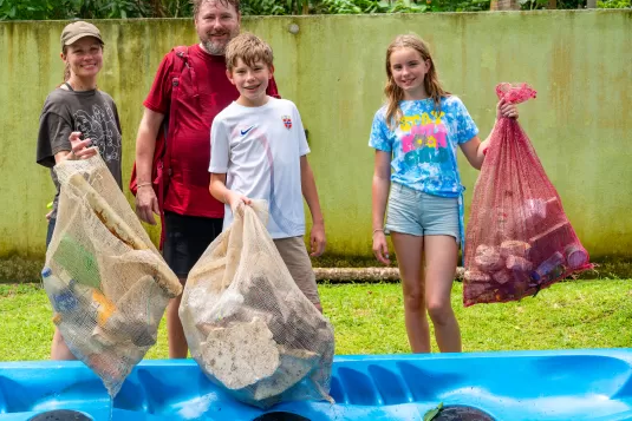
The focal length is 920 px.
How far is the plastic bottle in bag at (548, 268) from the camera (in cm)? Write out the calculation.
Opposite edges: (535, 280), (564, 259)
Real size ≈ 14.2 cm
Apparent size = √((564 - 535)² + (280 - 259)²) = 36 px
Distance from the camera = focal length · real size / apparent size = 920 · 14.2 / 36 = 362.9 cm
